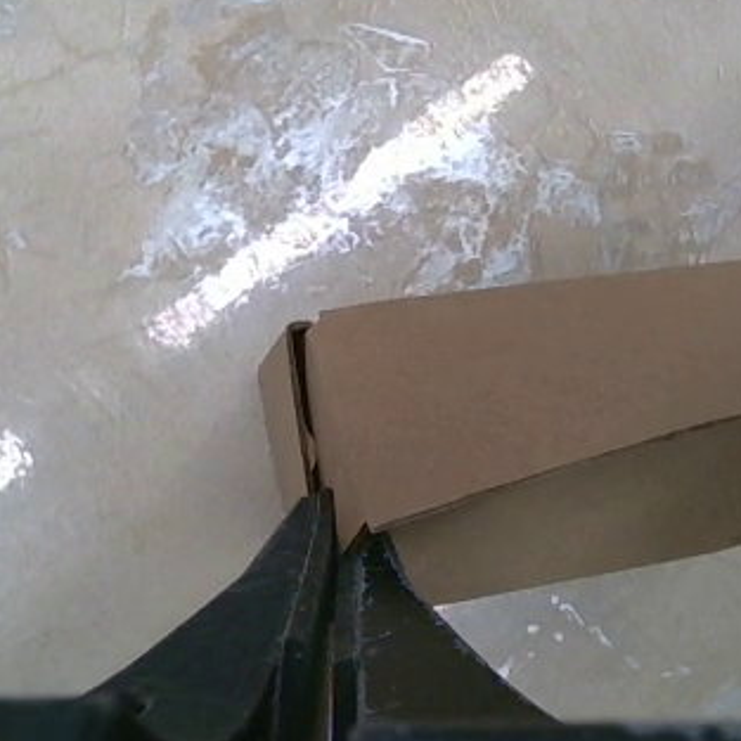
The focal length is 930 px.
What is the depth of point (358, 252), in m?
0.25
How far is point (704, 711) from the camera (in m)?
0.26
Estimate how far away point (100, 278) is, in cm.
23.8
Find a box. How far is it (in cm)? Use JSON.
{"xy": [543, 434], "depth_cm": 13.2}
